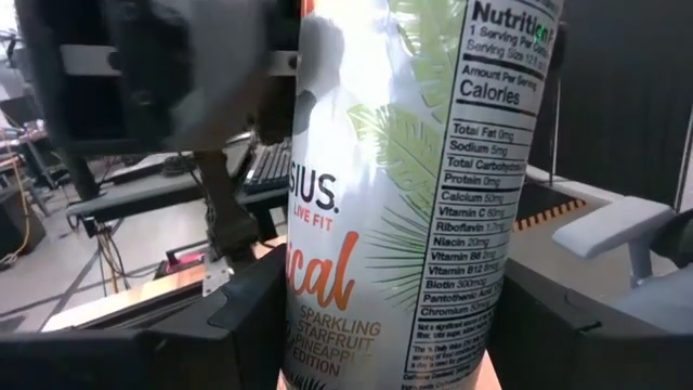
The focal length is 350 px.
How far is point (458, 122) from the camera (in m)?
0.06
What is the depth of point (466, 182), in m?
0.07
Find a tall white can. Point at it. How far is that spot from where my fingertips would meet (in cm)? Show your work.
Where the fingertips would meet: at (382, 259), depth ~ 11.0 cm
Tall white can: at (422, 69), depth ~ 6.0 cm
Forward = object depth - fingertip depth = 6.0 - 11.0 = -5.0 cm
Right of the fingertips ~ 0.2 cm
Down from the fingertips ~ -4.1 cm
Distance = sqrt(forward**2 + right**2 + down**2) = sqrt((-5.0)**2 + 0.2**2 + (-4.1)**2) = 6.5 cm
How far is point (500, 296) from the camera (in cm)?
7.0
